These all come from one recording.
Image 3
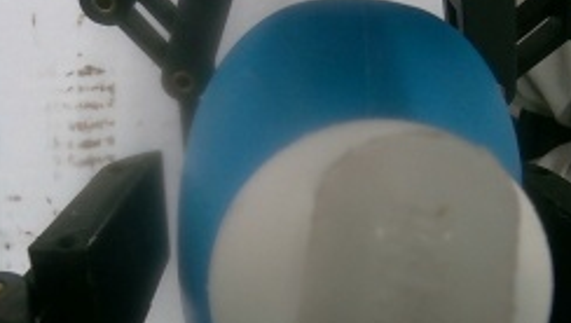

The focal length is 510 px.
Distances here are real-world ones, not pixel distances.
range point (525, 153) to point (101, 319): 54.4 cm
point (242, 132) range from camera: 6.5 cm
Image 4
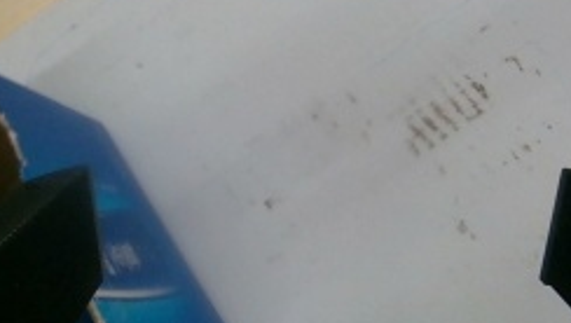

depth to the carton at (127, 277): 27.9 cm
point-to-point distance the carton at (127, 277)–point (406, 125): 22.8 cm
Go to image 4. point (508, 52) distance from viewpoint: 38.6 cm
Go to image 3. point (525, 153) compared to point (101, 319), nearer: point (101, 319)
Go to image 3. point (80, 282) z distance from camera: 6.8 cm
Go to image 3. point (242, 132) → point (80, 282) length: 3.0 cm
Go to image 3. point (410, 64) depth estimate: 6.4 cm
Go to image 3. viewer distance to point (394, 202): 6.1 cm
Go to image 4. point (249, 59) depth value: 40.5 cm
